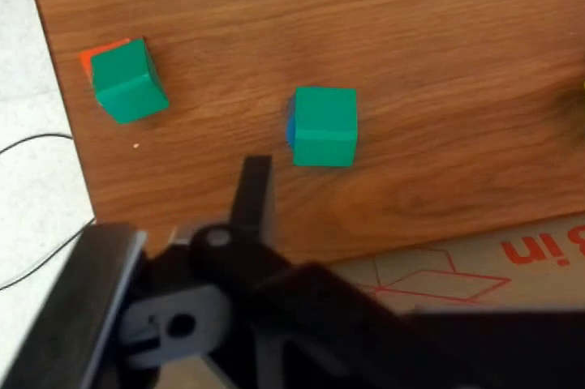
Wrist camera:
**Question:** will need to grip the green block at (126, 82), how wide is it
Roughly is fine. Spell it out.
**Answer:** Three centimetres

**Question:** how far away is the green block at (126, 82) from the camera in this shot
Roughly is fine. Spell it out.
**Answer:** Twenty-nine centimetres

